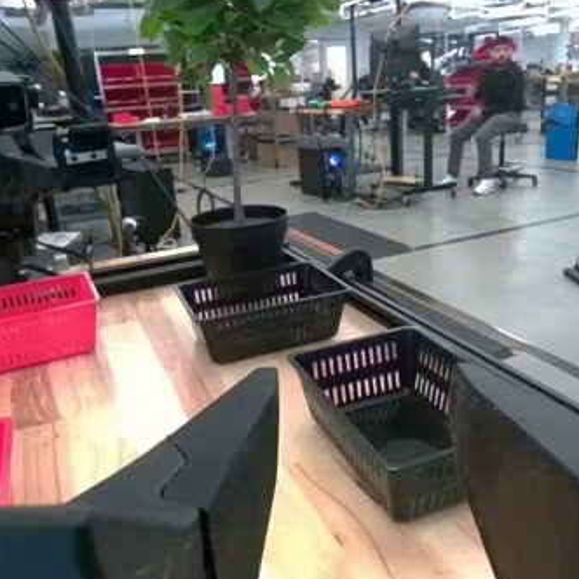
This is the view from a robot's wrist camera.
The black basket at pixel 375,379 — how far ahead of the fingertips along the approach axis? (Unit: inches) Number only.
12.1

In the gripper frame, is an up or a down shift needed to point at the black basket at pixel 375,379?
down

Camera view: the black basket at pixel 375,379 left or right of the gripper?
right

